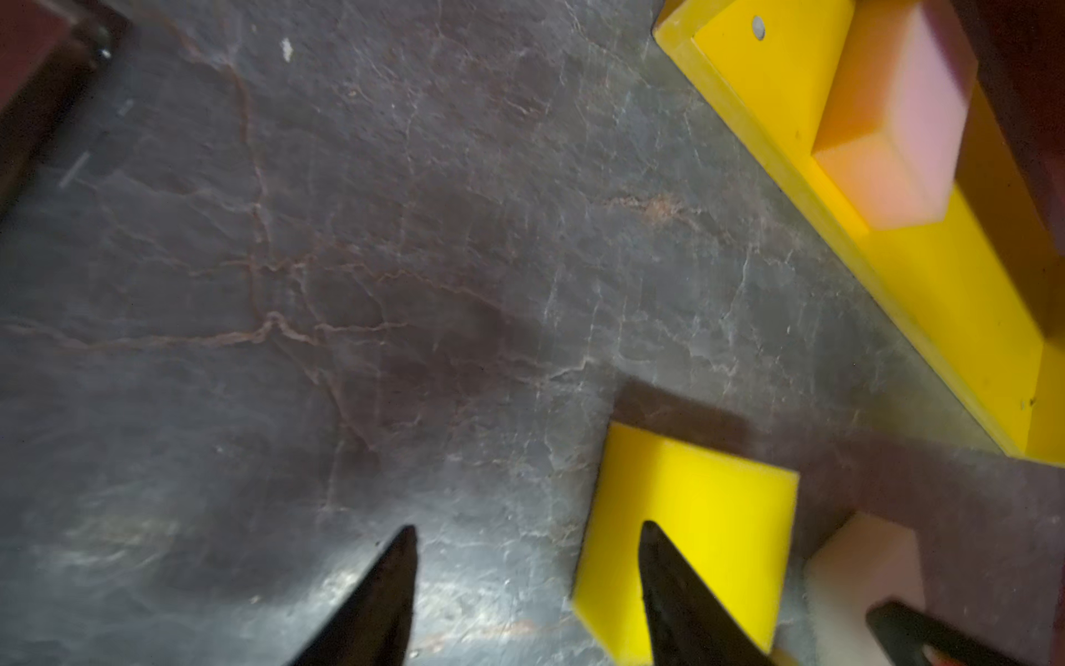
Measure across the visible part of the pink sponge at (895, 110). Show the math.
Actual size ~ 7.6 cm
Endpoints: (829, 96), (963, 125)
Apparent size = sqrt((963 - 829)**2 + (125 - 96)**2) = 137 px
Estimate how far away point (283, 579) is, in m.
0.107
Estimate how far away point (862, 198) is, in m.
0.205
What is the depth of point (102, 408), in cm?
9.1
